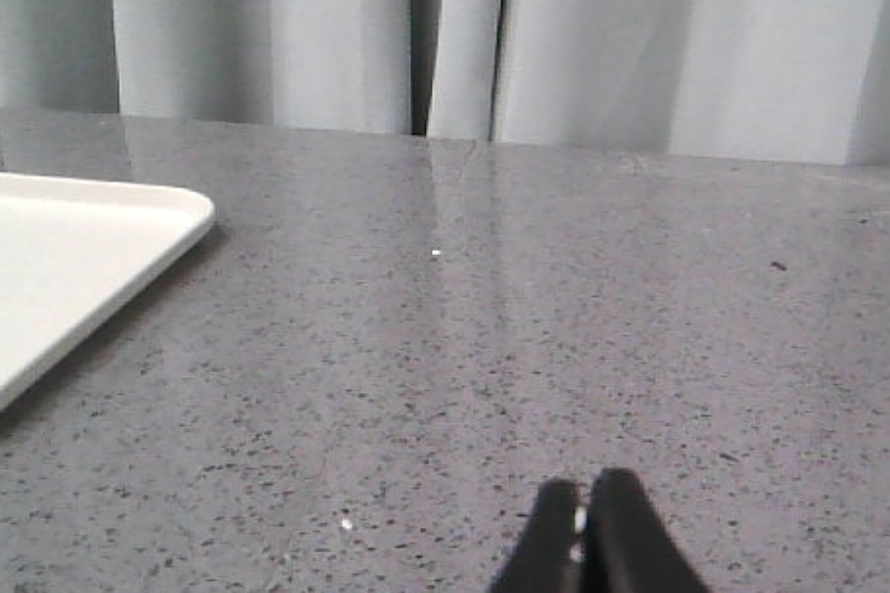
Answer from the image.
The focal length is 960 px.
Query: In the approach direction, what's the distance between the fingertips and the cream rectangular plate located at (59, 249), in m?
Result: 0.291 m
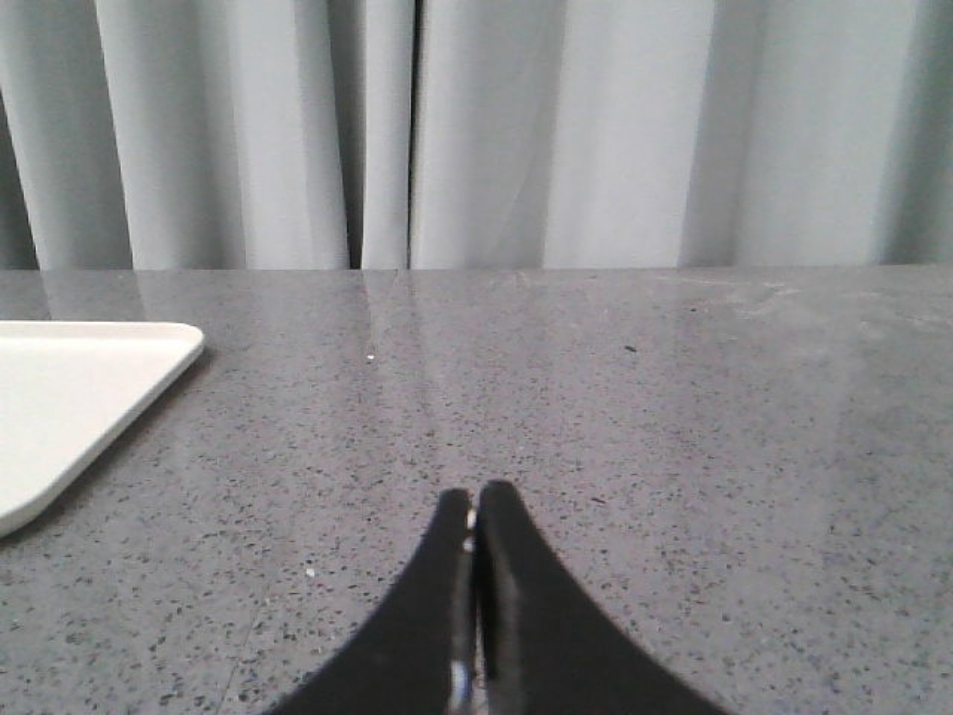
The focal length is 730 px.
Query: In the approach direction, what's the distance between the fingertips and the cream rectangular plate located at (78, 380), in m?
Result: 0.281 m
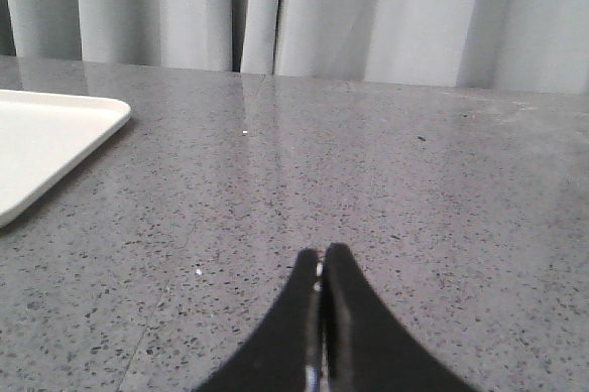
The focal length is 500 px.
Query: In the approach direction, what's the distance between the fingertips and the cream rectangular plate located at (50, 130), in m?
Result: 0.291 m
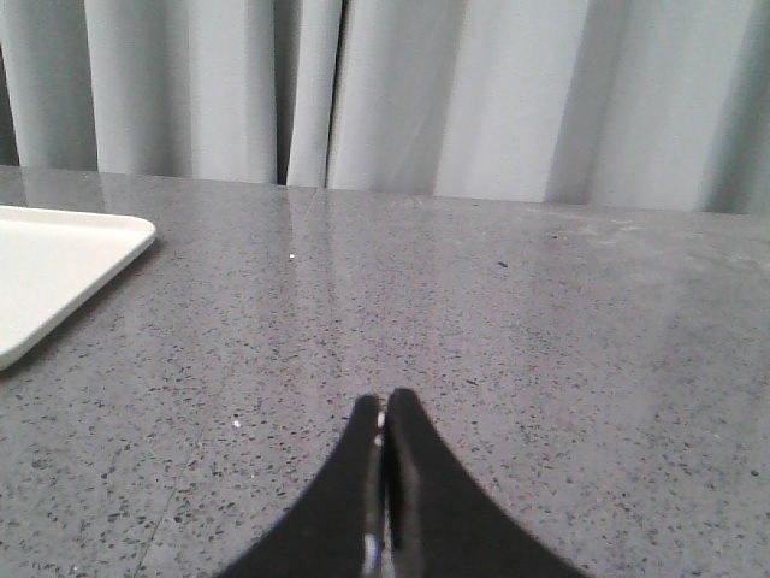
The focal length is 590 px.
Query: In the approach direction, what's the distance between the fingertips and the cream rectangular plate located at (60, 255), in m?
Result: 0.288 m
